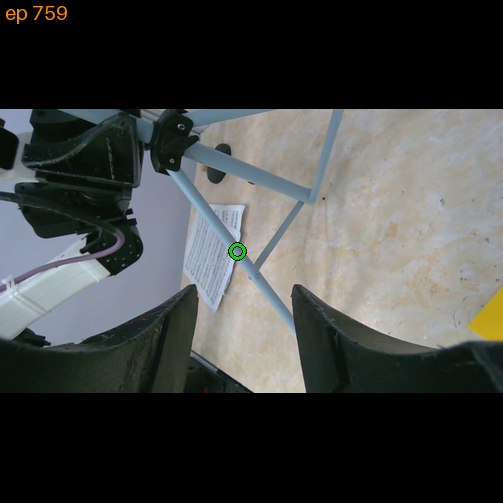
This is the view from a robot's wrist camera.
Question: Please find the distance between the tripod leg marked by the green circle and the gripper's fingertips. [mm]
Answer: 140

